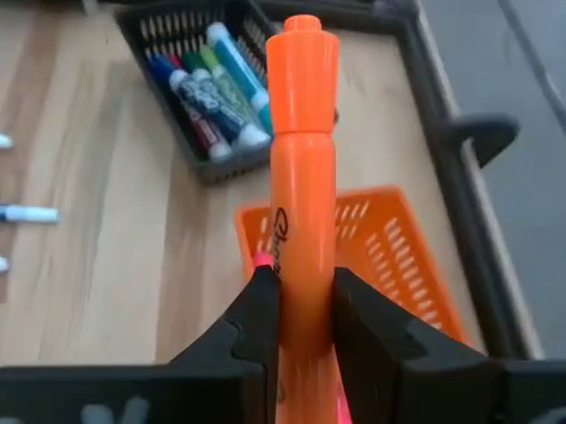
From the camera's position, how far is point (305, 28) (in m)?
0.097

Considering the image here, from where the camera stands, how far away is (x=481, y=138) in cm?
34.9

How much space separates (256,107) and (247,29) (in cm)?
8.2

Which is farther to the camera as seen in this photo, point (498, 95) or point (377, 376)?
point (498, 95)

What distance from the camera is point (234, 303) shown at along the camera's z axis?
0.082 m

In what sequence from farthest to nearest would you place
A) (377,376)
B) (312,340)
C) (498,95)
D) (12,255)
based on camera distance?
(498,95) → (12,255) → (312,340) → (377,376)

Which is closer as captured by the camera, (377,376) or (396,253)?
(377,376)

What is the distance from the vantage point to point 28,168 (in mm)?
270

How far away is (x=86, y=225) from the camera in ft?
0.852

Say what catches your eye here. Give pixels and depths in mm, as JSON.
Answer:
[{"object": "orange marker", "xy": [303, 139], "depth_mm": 93}, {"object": "orange basket", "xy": [397, 255], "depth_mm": 260}]

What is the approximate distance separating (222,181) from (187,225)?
4.4 centimetres

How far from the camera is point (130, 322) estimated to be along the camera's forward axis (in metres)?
0.237

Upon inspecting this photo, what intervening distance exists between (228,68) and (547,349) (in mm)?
1406

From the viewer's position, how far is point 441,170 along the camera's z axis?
0.339m

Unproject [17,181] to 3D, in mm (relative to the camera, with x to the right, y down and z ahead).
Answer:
(-187, -21, 264)

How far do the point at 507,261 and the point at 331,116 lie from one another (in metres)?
0.271

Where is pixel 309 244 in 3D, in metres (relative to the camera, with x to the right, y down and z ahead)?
(0.006, 0.008, 0.094)

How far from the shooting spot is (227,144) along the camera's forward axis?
0.293 m
